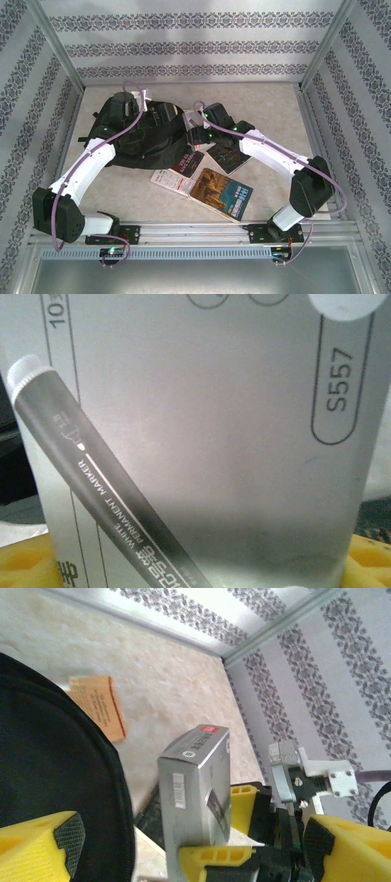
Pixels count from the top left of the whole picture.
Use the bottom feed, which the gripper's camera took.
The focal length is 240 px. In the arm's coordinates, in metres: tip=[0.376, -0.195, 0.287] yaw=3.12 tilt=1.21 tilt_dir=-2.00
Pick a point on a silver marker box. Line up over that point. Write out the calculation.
Silver marker box: pixel (195, 790)
Where the gripper would land: (9, 866)
Error right in the picture: about 0.049 m
Error up in the picture: about 0.039 m
Picture right, in the arm's axes = (cos(yaw), sin(yaw)) = (cos(3.12), sin(3.12)) = (-1.000, 0.022)
Picture up, in the arm's axes = (-sin(yaw), cos(yaw)) = (-0.022, -1.000)
Move = error right * picture right + error up * picture up = 0.049 * (-1.000, 0.022) + 0.039 * (-0.022, -1.000) = (-0.050, -0.038) m
Target = tip + move = (0.376, -0.195) + (-0.050, -0.038) = (0.326, -0.233) m
Length of the move = sqrt((-0.050)^2 + (-0.038)^2) = 0.063 m
Already lined up (within 0.02 m)? 0.063 >= 0.02, so no
